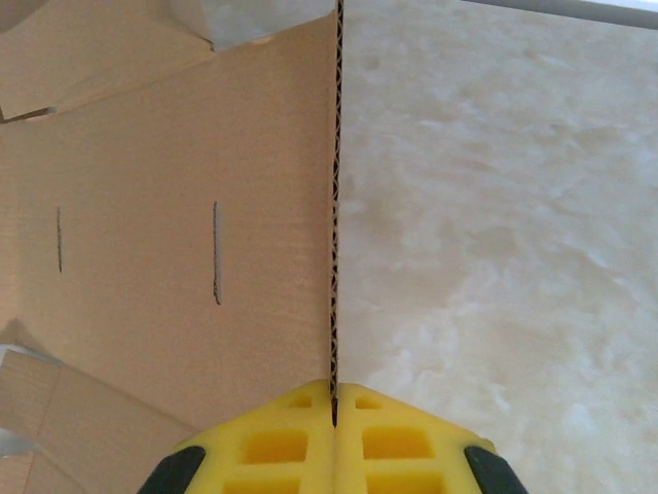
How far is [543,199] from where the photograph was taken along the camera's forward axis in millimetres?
295

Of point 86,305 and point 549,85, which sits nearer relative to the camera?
point 86,305

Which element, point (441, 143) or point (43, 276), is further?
point (441, 143)

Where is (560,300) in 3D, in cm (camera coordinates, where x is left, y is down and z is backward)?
(-15.8, 3.3, -27.3)

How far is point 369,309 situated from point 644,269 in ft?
0.634

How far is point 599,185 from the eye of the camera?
0.975 feet

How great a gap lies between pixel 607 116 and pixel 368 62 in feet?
0.636

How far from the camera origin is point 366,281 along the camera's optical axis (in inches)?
11.06

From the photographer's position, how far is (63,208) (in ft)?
0.795

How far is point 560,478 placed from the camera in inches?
9.52

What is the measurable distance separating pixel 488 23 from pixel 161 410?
0.382 meters

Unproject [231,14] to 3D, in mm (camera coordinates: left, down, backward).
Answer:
(86, -209, -354)

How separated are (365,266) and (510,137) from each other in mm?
154

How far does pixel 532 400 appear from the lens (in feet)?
0.837

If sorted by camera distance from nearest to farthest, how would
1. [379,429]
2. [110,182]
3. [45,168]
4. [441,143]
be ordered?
[379,429]
[110,182]
[45,168]
[441,143]

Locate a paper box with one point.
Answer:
(186,236)

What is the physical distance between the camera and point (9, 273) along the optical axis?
27.3 cm

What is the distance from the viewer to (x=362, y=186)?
302 millimetres
